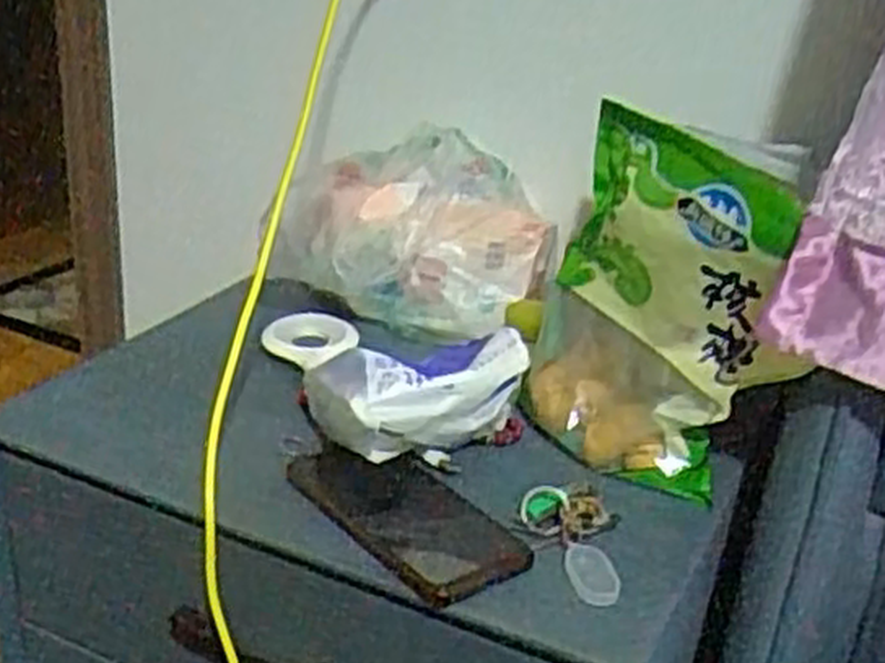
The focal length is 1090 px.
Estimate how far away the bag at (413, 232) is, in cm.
95.3
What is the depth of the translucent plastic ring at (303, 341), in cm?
89.4
